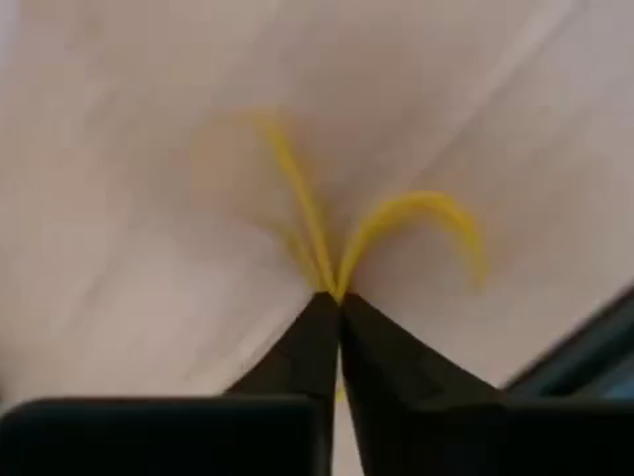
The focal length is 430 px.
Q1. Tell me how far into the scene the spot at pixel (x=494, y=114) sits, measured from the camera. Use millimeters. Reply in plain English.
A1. The spot at pixel (x=494, y=114) has a depth from the camera of 88 millimeters.

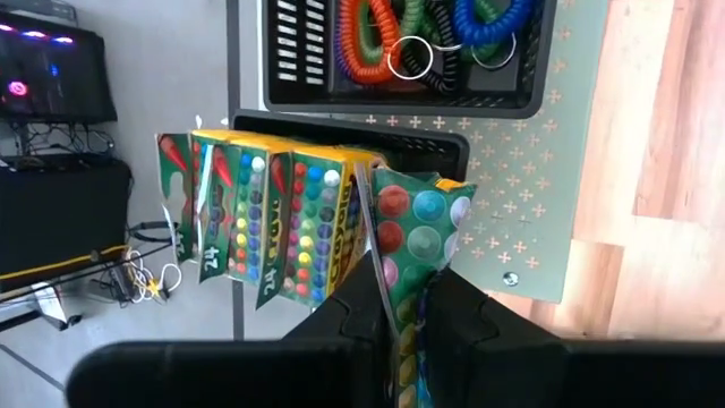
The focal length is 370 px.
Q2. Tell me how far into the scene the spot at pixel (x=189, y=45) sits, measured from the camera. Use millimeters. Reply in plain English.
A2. The spot at pixel (x=189, y=45) has a depth from the camera of 1681 millimeters.

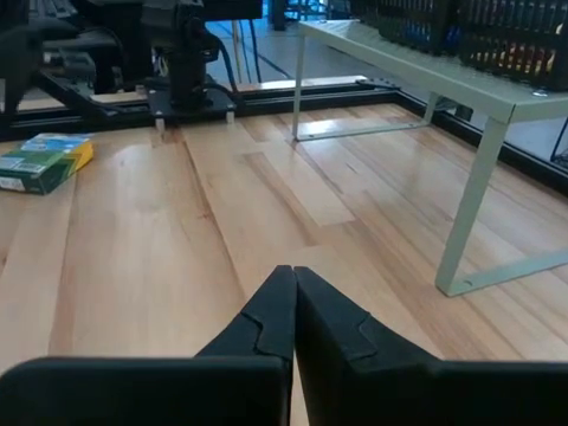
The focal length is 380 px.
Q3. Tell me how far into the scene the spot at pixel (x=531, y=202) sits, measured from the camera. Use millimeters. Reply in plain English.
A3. The spot at pixel (x=531, y=202) has a depth from the camera of 433 millimeters.

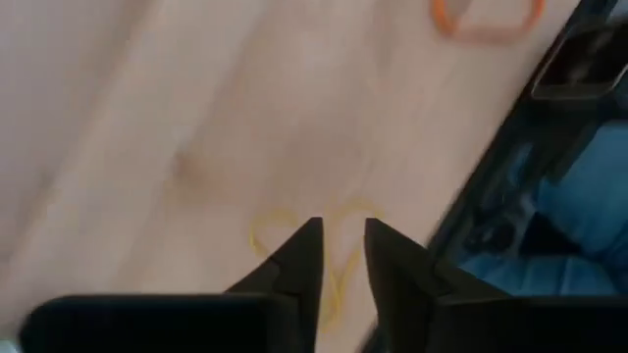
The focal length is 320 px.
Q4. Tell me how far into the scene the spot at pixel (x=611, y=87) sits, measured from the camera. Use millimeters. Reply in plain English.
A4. The spot at pixel (x=611, y=87) has a depth from the camera of 141 millimeters.

